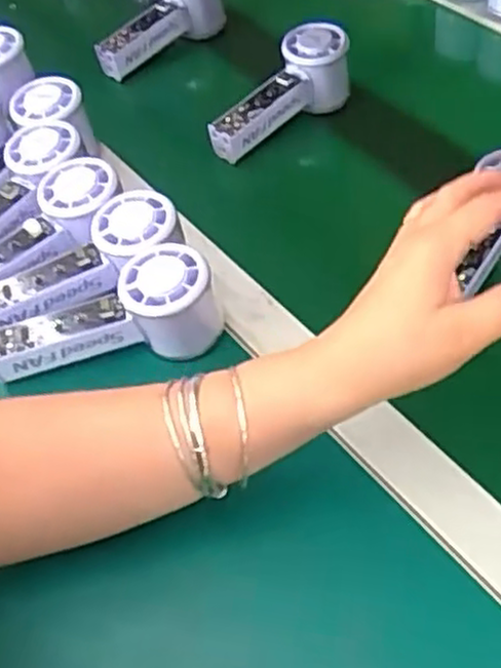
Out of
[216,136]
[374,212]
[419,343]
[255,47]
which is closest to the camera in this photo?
[419,343]

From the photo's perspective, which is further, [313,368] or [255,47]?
[255,47]

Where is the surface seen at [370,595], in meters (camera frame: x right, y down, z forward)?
(0.064, 0.140, 0.404)

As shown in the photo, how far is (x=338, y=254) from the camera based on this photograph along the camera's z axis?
763 mm

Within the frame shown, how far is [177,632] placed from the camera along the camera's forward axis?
1.325ft

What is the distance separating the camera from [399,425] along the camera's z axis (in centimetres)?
46.6

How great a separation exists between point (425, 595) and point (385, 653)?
0.036 m

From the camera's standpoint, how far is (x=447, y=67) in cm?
87.3

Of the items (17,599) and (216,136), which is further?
(216,136)

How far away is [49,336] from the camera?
501 mm

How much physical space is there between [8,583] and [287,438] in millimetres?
175

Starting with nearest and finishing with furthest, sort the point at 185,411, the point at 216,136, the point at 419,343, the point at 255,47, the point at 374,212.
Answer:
the point at 419,343
the point at 185,411
the point at 216,136
the point at 374,212
the point at 255,47

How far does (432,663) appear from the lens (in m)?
0.382

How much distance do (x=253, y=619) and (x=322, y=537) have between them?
5.7 cm

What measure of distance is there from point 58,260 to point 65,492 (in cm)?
20.0

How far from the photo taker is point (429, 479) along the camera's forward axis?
0.441m

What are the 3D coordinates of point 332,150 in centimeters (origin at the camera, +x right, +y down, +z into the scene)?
(7.5, -16.7, 68.5)

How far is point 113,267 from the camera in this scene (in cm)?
52.6

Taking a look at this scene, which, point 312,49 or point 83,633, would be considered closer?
point 83,633

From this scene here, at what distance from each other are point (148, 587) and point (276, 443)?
111 millimetres

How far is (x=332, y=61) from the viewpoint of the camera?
2.130 feet

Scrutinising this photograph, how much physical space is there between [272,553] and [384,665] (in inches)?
3.22

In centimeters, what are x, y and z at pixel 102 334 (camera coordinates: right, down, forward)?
(-9.5, 0.0, 49.9)
